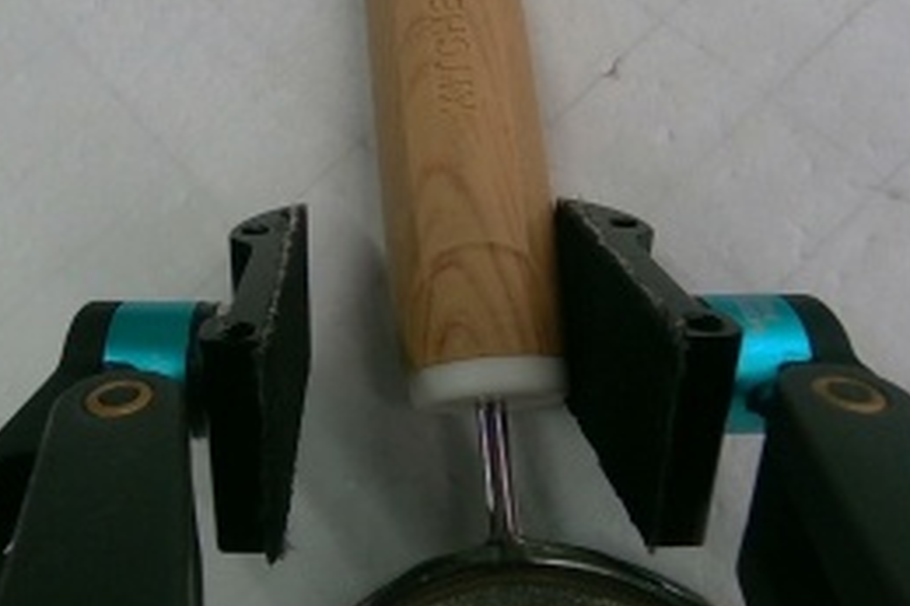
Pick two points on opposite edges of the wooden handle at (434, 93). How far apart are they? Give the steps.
Physical span ~ 2.1 cm
Endpoints: (377, 99), (530, 85)
Apparent span = sqrt((530 - 377)**2 + (99 - 85)**2) = 154 px
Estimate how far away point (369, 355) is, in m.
0.110
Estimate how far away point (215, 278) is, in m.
0.118
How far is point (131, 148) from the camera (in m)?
0.130
